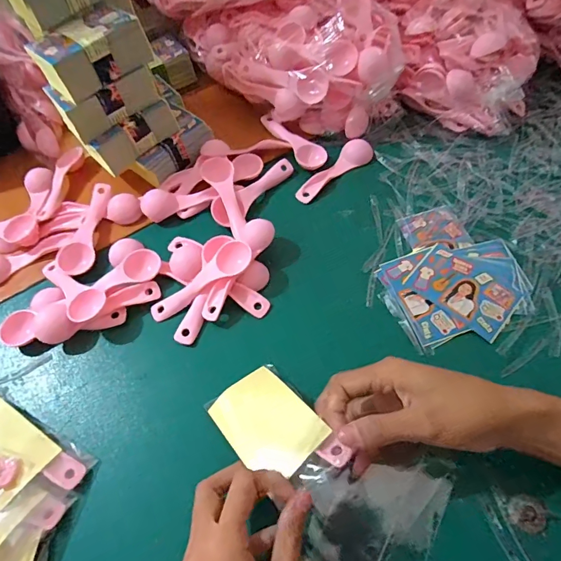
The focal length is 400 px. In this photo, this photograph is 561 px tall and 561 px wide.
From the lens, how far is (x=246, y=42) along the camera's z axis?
48.1 centimetres

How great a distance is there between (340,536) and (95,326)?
0.277m

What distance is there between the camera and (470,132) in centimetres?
48.0

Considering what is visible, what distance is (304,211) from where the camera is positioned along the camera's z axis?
447mm

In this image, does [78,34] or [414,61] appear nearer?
[78,34]

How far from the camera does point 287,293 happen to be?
1.303ft

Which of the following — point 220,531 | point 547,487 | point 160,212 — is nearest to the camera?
point 220,531

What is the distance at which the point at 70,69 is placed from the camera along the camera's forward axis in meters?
0.358

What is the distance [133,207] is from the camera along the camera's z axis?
1.474 feet

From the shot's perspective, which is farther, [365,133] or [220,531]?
[365,133]

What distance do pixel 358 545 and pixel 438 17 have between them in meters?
0.539

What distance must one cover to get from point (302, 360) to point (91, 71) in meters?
0.328

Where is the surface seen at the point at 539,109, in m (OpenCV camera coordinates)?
(0.312, -0.206, 0.485)

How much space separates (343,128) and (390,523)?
40.7cm

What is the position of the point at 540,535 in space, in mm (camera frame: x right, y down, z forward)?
(176, 173, 274)

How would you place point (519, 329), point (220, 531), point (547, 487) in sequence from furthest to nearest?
1. point (519, 329)
2. point (547, 487)
3. point (220, 531)

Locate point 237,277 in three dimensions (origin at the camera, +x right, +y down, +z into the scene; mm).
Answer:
(-42, -3, 390)

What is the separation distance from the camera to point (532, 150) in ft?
1.525

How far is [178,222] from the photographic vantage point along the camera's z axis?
0.445 metres

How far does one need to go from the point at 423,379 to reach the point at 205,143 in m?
0.365

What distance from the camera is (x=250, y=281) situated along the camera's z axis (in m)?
0.394

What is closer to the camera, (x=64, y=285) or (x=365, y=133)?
(x=64, y=285)

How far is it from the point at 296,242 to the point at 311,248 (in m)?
0.017
